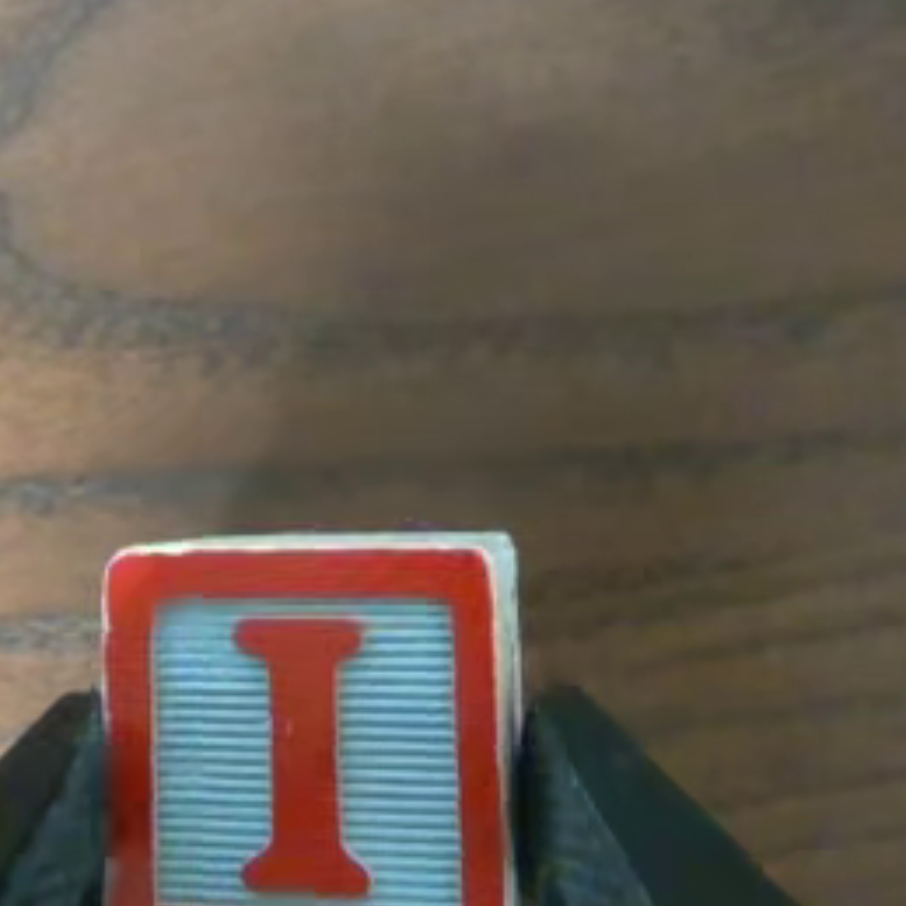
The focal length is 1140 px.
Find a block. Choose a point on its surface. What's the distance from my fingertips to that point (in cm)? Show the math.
Where the fingertips would meet: at (302, 778), depth: about 9.5 cm
Block: at (309, 648), depth: about 8.3 cm
Ahead = object depth - fingertip depth = 8.3 - 9.5 = -1.2 cm
Right of the fingertips: about 0.1 cm
Down from the fingertips: about -1.4 cm
Distance = sqrt(ahead^2 + right^2 + down^2) = sqrt((-1.2)^2 + 0.1^2 + (-1.4)^2) = 1.8 cm
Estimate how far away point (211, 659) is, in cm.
8.5
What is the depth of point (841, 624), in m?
0.10
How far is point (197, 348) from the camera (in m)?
0.12
